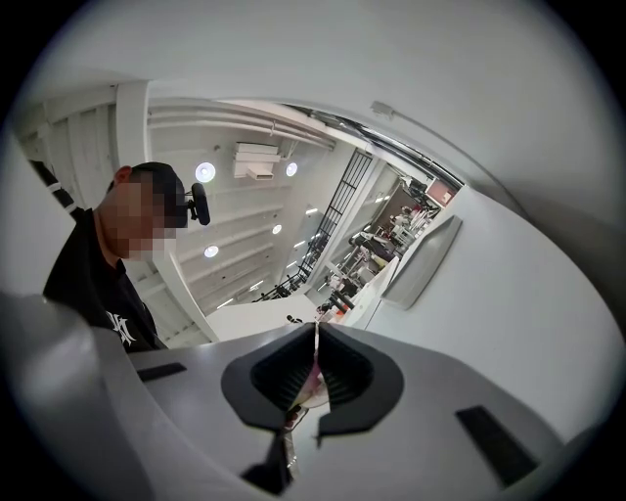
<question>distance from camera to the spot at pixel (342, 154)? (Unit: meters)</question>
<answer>Approximately 4.920 meters.</answer>
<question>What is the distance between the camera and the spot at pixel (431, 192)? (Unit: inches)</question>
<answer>I'd estimate 95.6 inches.</answer>
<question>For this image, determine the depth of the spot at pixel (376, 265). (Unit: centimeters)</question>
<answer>The spot at pixel (376, 265) sits about 400.8 centimeters away.</answer>
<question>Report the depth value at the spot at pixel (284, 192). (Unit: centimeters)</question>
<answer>The depth is 578.0 centimeters.</answer>
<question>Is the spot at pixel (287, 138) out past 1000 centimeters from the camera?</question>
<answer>No.</answer>
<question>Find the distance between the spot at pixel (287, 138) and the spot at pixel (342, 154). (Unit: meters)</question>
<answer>About 2.102 meters apart.</answer>
